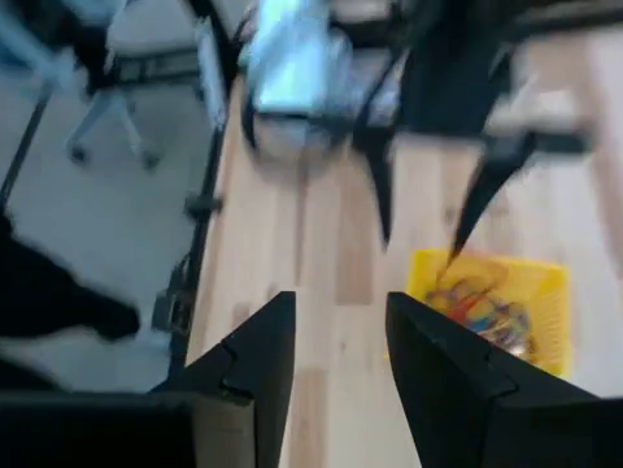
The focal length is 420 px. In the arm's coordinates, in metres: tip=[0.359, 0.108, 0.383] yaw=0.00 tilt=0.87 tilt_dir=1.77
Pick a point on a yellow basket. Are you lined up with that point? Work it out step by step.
Yellow basket: at (532, 286)
Going straight down, the gripper lands at: (393, 424)
Error right in the picture ≈ 0.160 m
Error up in the picture ≈ 0.130 m
Picture right, in the arm's axes = (cos(yaw), sin(yaw)) = (cos(0.00), sin(0.00)) = (1.000, 0.000)
Picture up, in the arm's axes = (-sin(yaw), cos(yaw)) = (0.000, 1.000)
Move = error right * picture right + error up * picture up = 0.160 * (1.000, 0.000) + 0.130 * (0.000, 1.000) = (0.160, 0.130) m
Goal = tip + move = (0.359, 0.108) + (0.160, 0.130) = (0.519, 0.238) m
Length of the move = sqrt(0.160^2 + 0.130^2) = 0.206 m
Lined up (within 0.02 m)? 0.206 >= 0.02, so no
